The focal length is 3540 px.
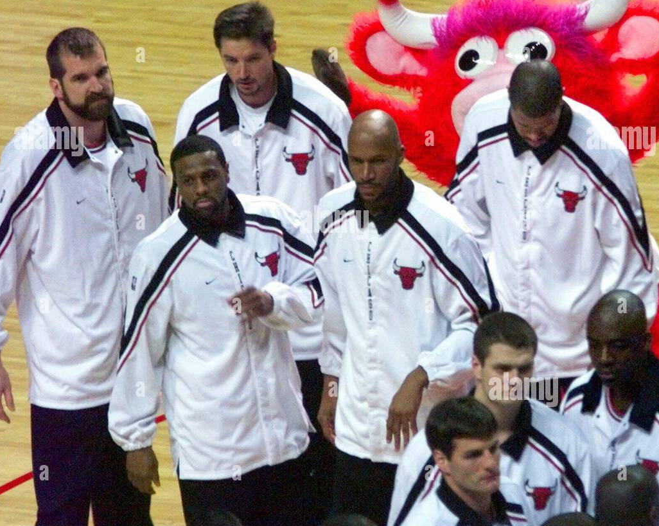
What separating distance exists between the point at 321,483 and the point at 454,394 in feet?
4.63

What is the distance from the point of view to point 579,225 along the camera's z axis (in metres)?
10.2

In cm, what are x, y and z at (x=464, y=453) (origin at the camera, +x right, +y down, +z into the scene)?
(30, 43, 793)

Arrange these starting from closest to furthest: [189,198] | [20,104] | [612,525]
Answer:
[612,525] < [189,198] < [20,104]

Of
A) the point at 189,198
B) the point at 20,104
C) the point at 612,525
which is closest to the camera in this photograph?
the point at 612,525

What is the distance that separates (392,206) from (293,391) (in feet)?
1.99

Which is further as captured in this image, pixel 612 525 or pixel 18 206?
pixel 18 206

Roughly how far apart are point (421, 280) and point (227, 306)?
0.51 m

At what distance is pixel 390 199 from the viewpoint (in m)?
9.36

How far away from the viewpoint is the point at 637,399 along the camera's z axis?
883 centimetres

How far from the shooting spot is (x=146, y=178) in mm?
10180

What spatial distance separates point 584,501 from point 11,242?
82.6 inches

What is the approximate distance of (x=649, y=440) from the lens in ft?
28.9

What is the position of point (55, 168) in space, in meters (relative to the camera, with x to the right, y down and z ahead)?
(-0.76, -0.26, 9.86)

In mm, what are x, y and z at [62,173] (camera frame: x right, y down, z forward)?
(-743, -250, 9860)

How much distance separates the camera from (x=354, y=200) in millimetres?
9507

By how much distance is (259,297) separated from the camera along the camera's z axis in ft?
29.8

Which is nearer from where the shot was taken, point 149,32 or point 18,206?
point 18,206

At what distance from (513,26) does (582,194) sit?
7.84 ft

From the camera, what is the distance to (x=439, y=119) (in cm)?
1265

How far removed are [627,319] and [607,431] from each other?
0.29 meters

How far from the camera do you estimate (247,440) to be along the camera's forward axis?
9.42 meters

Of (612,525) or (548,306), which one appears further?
(548,306)
